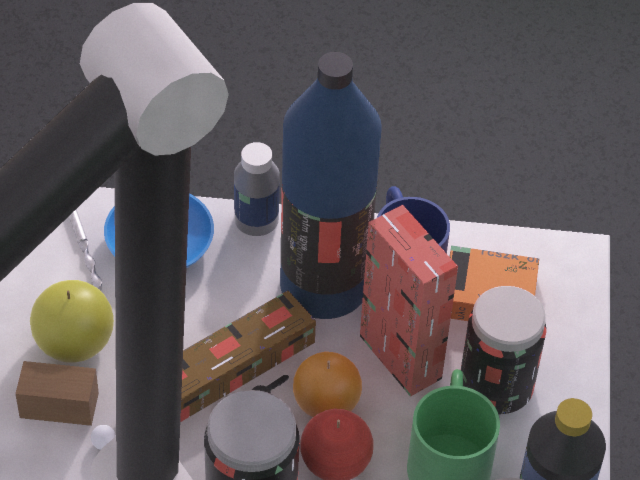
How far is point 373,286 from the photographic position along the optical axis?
66.84 inches

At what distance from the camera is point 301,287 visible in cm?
176.3

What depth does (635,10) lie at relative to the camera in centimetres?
294.8

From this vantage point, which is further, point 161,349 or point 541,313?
point 541,313

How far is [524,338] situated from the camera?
164.1cm

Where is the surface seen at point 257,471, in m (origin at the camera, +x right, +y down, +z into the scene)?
(-0.053, 0.196, 1.554)

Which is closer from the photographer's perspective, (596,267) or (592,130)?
(596,267)

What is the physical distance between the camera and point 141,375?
4.484 ft

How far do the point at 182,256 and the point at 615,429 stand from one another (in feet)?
4.222

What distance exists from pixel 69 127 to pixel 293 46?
175.8cm

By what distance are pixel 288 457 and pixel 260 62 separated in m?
1.365

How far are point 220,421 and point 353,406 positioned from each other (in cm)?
17.2

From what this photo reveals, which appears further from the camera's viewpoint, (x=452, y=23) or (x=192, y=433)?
(x=452, y=23)

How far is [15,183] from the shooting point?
3.702ft

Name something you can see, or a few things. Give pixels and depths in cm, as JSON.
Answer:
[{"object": "bottle", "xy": [256, 191], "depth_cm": 180.0}]

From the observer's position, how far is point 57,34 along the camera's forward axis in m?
2.876

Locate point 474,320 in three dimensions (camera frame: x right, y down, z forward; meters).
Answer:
(0.139, 0.073, 1.654)

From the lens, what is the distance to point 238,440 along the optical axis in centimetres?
155.8
